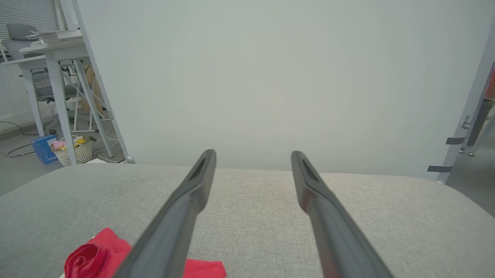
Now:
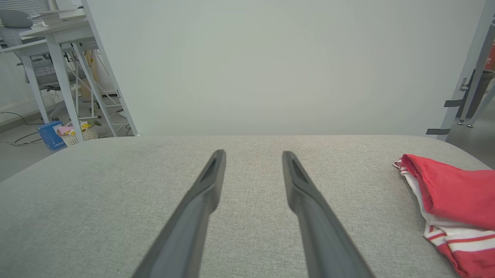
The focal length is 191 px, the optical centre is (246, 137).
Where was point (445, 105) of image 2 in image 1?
[447, 142]
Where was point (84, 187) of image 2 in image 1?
[54, 229]
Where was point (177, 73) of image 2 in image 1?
[171, 98]
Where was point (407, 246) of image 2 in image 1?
out of view
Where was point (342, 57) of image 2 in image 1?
[339, 90]
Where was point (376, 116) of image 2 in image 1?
[374, 150]
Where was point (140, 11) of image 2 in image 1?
[136, 36]
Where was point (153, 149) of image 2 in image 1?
[136, 183]
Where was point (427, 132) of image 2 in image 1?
[429, 169]
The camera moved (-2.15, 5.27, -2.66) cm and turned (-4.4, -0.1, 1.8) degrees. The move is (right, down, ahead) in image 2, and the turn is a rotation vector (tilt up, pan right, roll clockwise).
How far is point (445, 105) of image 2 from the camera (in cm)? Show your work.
Match in image 1: (447, 142)
Lens distortion: too large to triangulate
Depth ≈ 54.2 cm
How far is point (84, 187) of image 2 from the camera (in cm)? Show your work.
Match in image 1: (54, 229)
Lens distortion: too large to triangulate
Depth ≈ 35.9 cm
